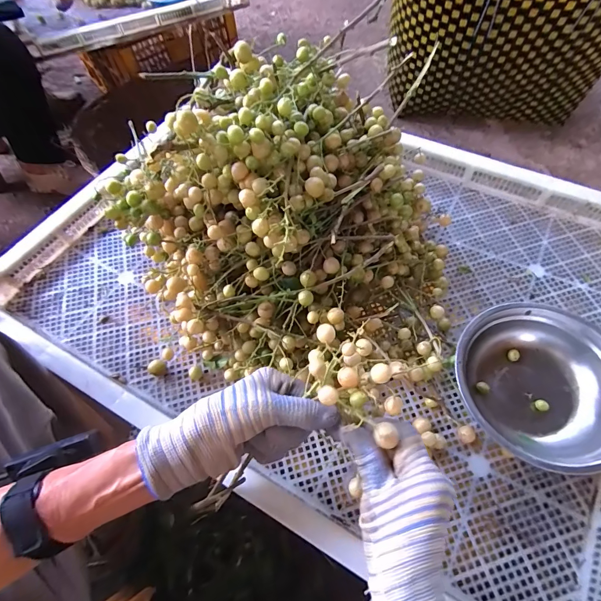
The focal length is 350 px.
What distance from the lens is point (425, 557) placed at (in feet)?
0.76

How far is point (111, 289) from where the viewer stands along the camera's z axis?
0.52 m

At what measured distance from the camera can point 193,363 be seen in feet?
1.49

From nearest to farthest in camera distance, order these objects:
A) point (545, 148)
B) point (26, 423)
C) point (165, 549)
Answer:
1. point (26, 423)
2. point (165, 549)
3. point (545, 148)

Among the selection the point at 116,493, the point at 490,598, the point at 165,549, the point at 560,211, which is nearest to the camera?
the point at 116,493

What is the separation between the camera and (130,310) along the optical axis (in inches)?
19.73

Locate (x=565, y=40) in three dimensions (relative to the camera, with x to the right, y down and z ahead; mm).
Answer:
(674, -657, 870)

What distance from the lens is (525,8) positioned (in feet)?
2.68

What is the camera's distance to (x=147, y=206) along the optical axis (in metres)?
0.36

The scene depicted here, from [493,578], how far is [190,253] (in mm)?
452

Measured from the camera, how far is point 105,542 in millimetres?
556

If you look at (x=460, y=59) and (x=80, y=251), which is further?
(x=460, y=59)

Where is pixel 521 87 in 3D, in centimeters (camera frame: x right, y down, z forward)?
(64.9, -62.4, 100.8)

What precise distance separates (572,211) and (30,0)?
4.702ft

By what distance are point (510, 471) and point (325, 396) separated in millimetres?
256

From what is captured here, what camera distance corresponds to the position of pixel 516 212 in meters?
0.54

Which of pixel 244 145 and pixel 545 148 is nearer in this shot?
pixel 244 145

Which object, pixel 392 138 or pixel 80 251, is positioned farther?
pixel 80 251

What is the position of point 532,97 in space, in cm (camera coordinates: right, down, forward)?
(70.8, -61.6, 104.4)

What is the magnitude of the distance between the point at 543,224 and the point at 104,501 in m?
0.65

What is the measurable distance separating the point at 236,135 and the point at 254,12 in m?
1.96

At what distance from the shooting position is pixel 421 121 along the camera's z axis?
3.941ft

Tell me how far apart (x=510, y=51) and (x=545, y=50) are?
0.09m
